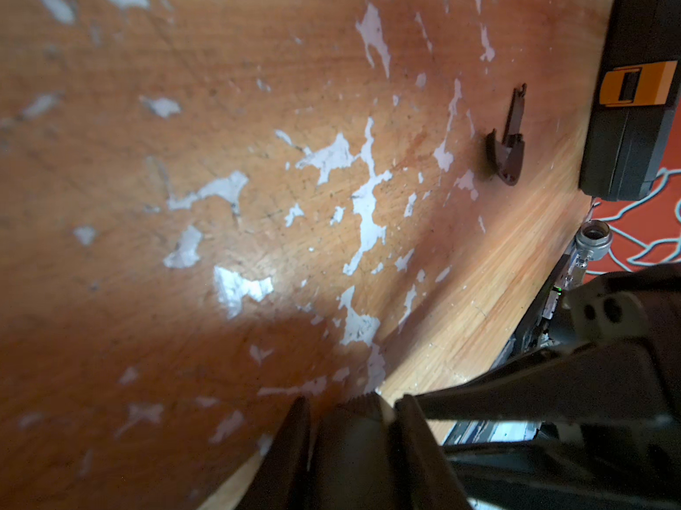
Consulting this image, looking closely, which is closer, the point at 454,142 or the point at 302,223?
the point at 302,223

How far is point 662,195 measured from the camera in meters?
0.486

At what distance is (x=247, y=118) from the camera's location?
6.6 centimetres

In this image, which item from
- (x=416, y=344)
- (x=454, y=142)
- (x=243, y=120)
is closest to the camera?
(x=243, y=120)

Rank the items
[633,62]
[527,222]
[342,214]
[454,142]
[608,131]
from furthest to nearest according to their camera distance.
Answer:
[608,131]
[633,62]
[527,222]
[454,142]
[342,214]

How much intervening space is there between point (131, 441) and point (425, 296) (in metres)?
0.122

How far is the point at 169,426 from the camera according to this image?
73 millimetres

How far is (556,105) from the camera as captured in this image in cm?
22.7

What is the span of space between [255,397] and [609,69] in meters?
0.446

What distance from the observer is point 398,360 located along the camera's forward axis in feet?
0.478

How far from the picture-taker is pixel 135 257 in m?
0.059

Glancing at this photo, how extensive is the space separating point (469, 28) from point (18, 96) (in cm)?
14.3

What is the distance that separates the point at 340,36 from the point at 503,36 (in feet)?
0.369

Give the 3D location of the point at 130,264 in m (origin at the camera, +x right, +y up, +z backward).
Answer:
(-0.041, -0.002, -0.059)

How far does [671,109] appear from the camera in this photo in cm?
28.6

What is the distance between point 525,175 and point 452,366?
14.2 centimetres

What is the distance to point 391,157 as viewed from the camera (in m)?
0.104

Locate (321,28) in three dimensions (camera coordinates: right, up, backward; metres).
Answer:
(-0.005, 0.054, -0.073)

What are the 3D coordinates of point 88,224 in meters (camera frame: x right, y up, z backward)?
(-0.044, 0.005, -0.053)

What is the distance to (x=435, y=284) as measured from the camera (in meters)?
0.153

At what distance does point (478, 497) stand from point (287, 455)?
0.283ft

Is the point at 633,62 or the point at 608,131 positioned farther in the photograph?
the point at 608,131

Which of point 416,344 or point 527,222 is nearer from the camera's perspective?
point 416,344
